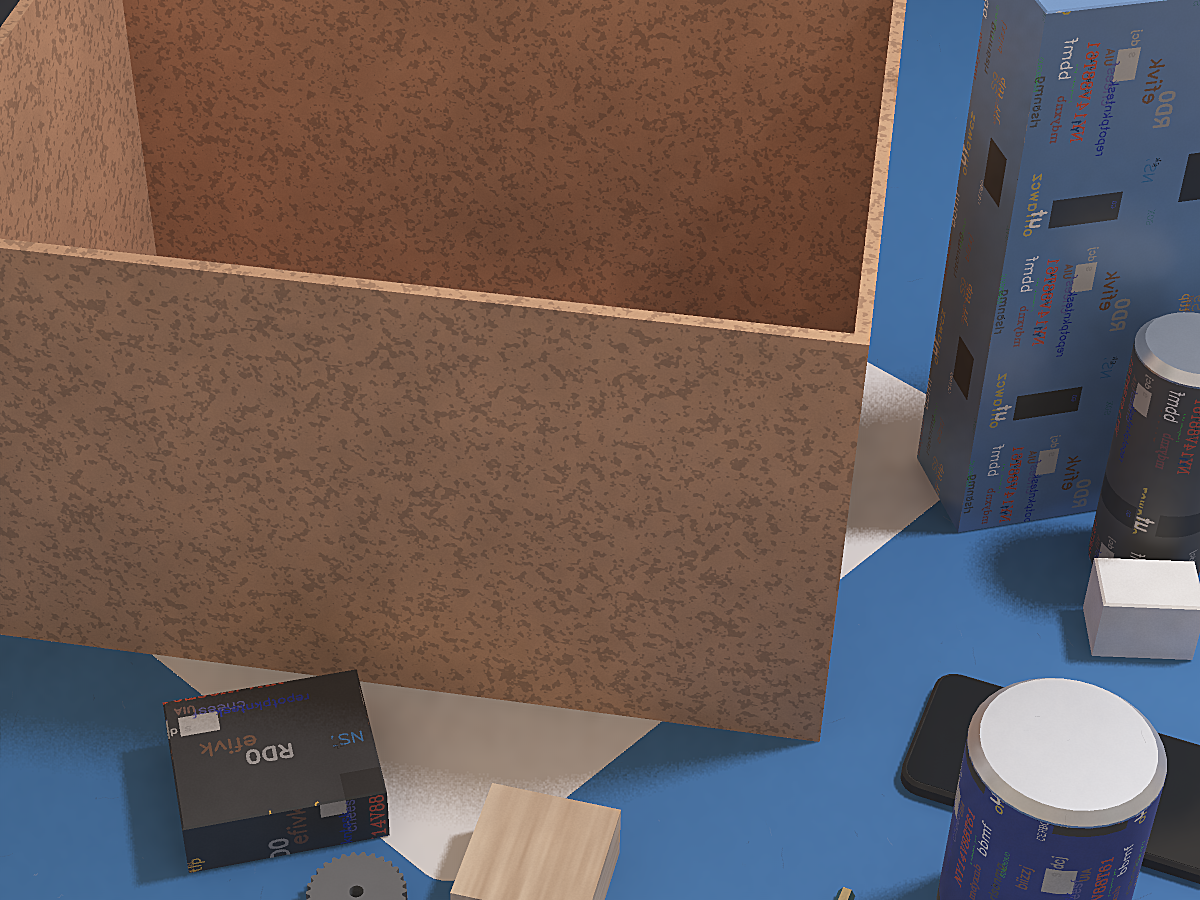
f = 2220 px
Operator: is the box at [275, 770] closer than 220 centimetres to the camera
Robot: Yes.
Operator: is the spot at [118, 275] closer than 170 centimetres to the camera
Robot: Yes.
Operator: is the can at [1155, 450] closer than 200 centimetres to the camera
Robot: Yes.
